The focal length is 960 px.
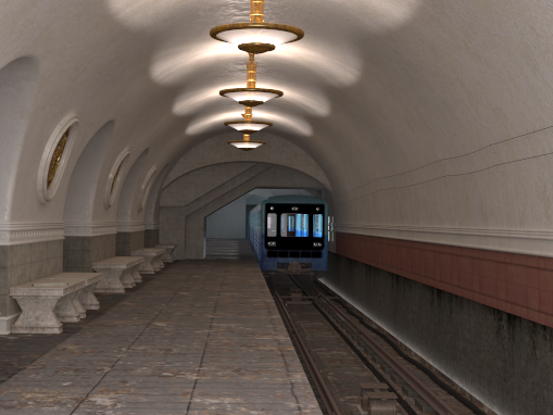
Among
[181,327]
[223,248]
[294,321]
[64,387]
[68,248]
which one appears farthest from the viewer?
[223,248]

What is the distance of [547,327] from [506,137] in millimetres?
2013

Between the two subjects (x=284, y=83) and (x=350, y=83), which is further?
(x=284, y=83)

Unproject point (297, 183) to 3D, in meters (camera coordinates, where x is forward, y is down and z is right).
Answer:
(31.87, -0.82, 0.68)

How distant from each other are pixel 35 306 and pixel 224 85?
357 inches

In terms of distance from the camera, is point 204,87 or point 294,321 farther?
point 294,321

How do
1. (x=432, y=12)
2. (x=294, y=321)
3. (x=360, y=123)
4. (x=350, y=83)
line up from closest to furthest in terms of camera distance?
(x=432, y=12), (x=350, y=83), (x=360, y=123), (x=294, y=321)

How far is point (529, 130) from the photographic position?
9.50m

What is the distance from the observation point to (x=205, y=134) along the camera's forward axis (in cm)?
2752

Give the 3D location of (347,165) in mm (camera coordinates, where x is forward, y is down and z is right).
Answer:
(23618, -1030, 1727)

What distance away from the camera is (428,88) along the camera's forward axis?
12.2 meters

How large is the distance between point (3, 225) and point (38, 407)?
4457 mm

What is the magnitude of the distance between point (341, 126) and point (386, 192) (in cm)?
180

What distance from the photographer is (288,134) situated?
27.6 metres

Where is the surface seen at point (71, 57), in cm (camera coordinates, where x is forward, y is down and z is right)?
(1044, -165, -225)

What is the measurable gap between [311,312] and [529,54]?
710 inches

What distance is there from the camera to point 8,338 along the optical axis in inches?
405

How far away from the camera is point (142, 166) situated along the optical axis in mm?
22265

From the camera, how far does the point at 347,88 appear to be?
16.2 meters

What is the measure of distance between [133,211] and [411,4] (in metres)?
14.1

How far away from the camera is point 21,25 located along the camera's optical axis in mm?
8337

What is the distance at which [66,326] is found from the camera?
37.8 feet

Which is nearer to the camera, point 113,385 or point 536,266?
point 113,385
